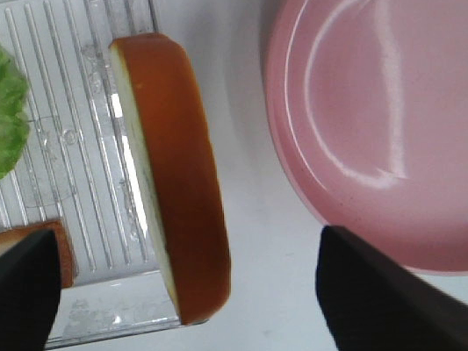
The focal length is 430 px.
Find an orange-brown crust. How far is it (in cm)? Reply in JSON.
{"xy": [158, 65], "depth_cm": 12.2}
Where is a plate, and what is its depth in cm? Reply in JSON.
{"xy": [367, 72], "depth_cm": 24.3}
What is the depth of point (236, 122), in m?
0.25
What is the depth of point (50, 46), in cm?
24.6
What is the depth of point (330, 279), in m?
0.11
